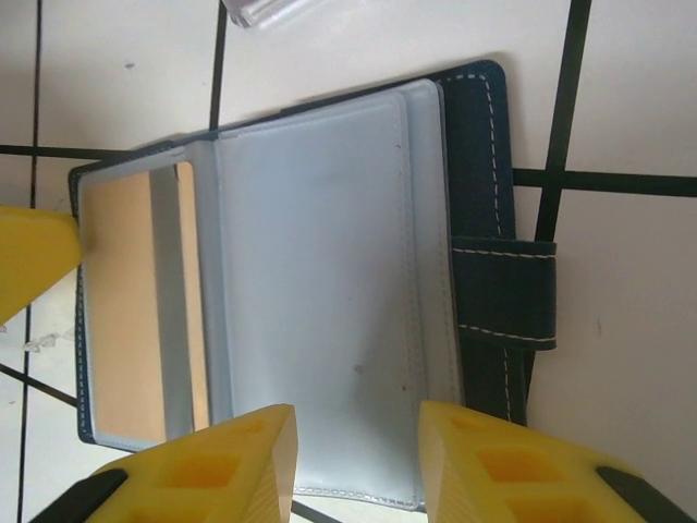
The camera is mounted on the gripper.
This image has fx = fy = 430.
Judge whether the spot at column 422, row 171 lies more than 5 cm away from the camera. (yes/no)
Answer: Yes
Identify whichever of the spot at column 196, row 402 and the spot at column 90, row 137 lies farther from the camera.
Answer: spot at column 90, row 137
Find the distance between the spot at column 603, row 124 and the camera. Use cm. Roughly is fine.
Answer: 9
How far from the camera would you say the spot at column 510, row 280 is (cm)? Roughly is fine.
Answer: 9
Say the depth of the spot at column 453, row 78. Use cm. Roughly is fine.
Answer: 10
Let me know the depth of the spot at column 419, row 497. Use cm. Roughly is fine.
Answer: 10
